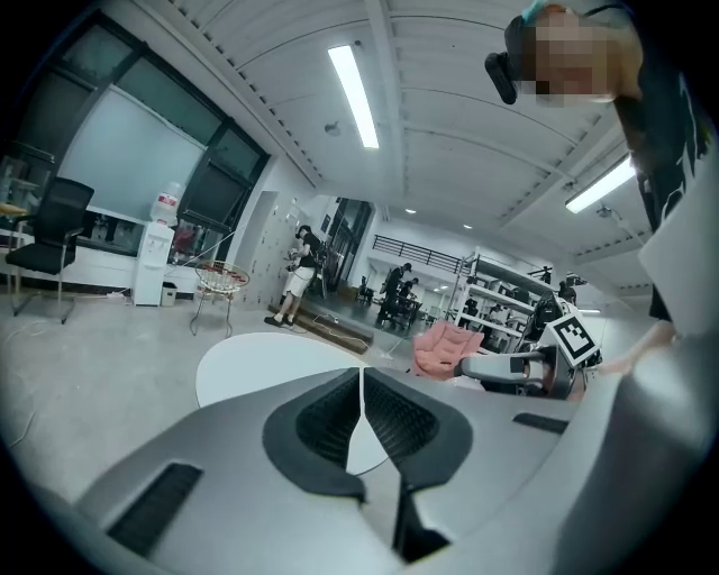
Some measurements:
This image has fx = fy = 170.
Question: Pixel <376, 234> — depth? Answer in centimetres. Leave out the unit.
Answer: 490

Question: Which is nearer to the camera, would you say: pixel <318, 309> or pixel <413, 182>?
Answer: pixel <413, 182>

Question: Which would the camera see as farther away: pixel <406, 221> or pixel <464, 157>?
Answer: pixel <406, 221>

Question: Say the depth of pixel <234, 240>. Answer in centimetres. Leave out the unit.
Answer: 230

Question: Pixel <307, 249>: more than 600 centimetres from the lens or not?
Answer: no

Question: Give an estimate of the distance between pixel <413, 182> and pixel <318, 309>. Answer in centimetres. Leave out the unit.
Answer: 292

